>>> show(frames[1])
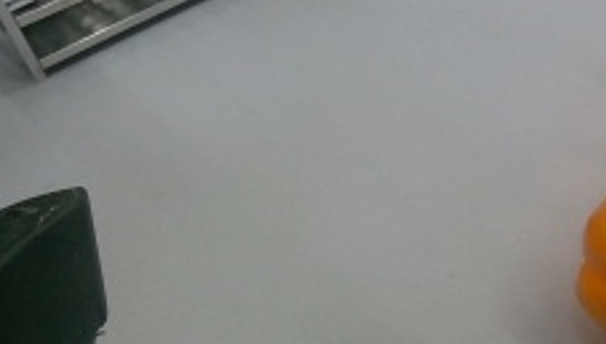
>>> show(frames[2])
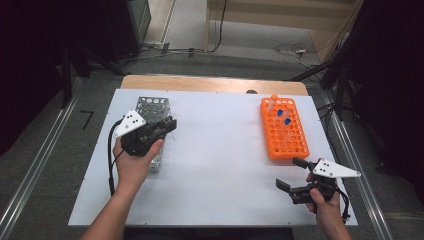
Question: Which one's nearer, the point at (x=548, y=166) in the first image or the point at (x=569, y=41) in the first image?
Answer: The point at (x=548, y=166) in the first image.

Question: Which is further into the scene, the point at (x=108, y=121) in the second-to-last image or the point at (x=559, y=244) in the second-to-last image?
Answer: The point at (x=108, y=121) in the second-to-last image.

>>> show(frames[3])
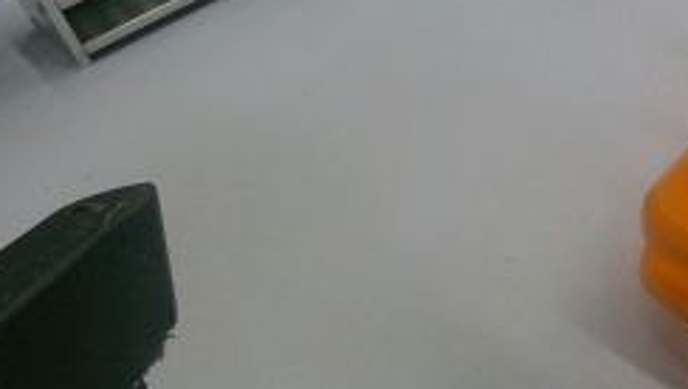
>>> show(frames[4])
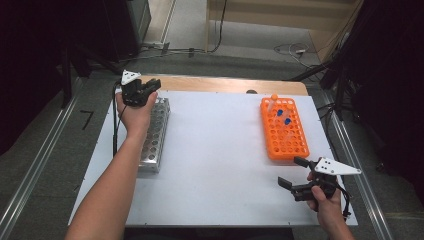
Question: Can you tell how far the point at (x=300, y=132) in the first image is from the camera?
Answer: 30.8 centimeters.

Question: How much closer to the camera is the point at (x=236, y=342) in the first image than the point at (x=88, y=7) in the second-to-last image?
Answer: 18.7 centimeters.

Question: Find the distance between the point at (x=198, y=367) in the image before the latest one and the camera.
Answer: 21.6 centimeters.

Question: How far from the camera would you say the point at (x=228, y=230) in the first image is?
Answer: 26.1 centimeters.

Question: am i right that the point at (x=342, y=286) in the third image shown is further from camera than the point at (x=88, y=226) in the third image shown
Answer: Yes.

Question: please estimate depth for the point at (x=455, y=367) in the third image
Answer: 18.9 centimeters.

